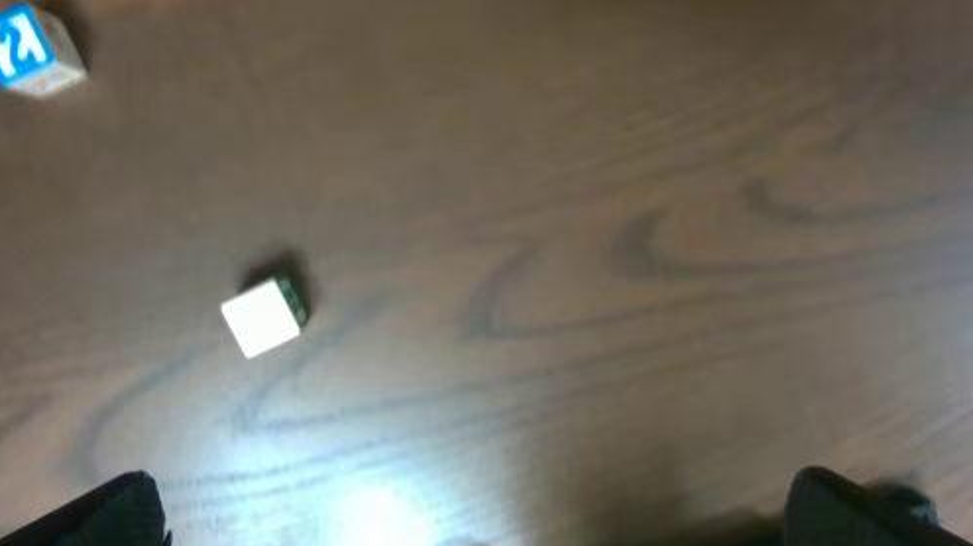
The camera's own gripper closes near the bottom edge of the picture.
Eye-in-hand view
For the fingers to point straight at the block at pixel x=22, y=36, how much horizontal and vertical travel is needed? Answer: 0.208 m left, 0.055 m up
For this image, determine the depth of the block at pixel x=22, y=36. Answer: about 0.296 m
